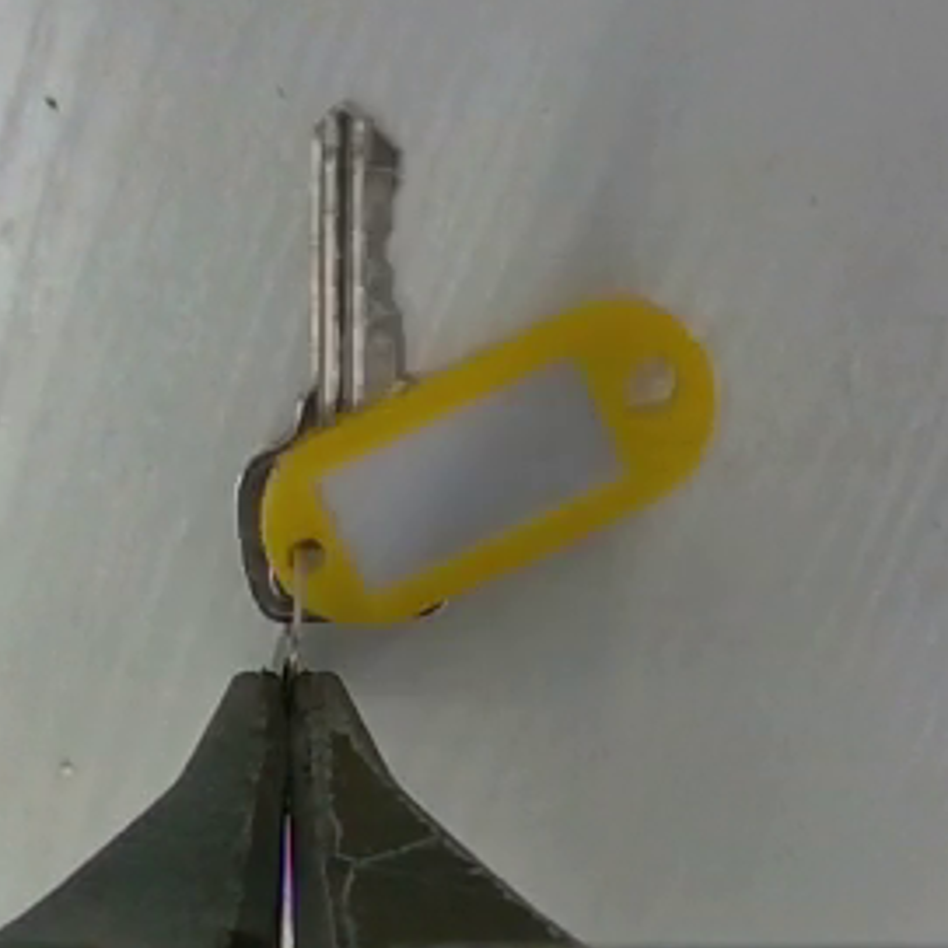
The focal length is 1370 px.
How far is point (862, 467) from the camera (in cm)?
14.2
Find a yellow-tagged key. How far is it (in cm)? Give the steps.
Location: (467, 477)
Edge pixels: (273, 566), (707, 362)
Span in pixels = sqrt((707 - 273)^2 + (566 - 362)^2) = 480 px
True span ≈ 5.0 cm
Distance from the camera = focal length * true span / span in pixels = 1370 * 5.0 / 480 = 14.3 cm
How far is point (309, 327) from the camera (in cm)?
14.2
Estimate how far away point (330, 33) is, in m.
0.13
